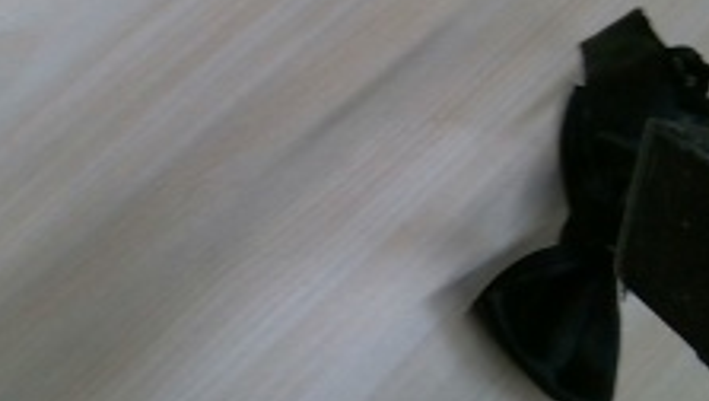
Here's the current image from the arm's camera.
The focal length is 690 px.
Please tell me the depth of point (605, 74) as seen from the camera.
[A] 6.3 cm
[B] 23.6 cm
[C] 3.2 cm
[D] 12.1 cm
[B] 23.6 cm
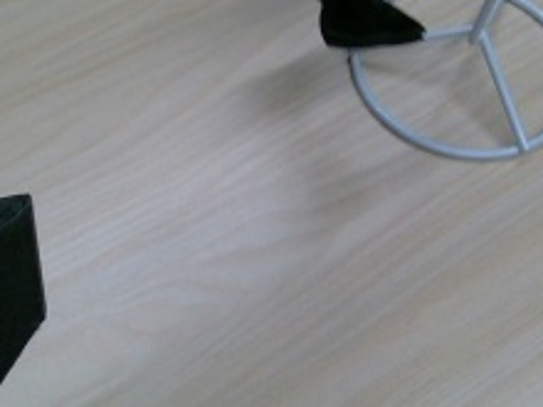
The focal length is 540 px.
Please tell me the depth of the white rack at (465, 80) as seen from the camera.
[A] 33.1 cm
[B] 48.8 cm
[A] 33.1 cm
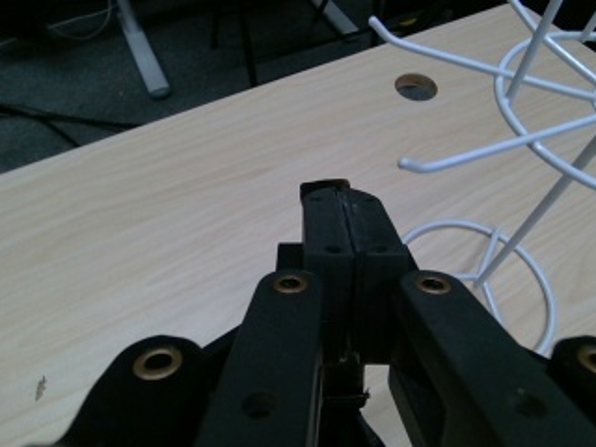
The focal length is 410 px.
Please tell me the depth of point (176, 92) as seen from the camera.
[A] 143.0 cm
[B] 304.5 cm
[A] 143.0 cm
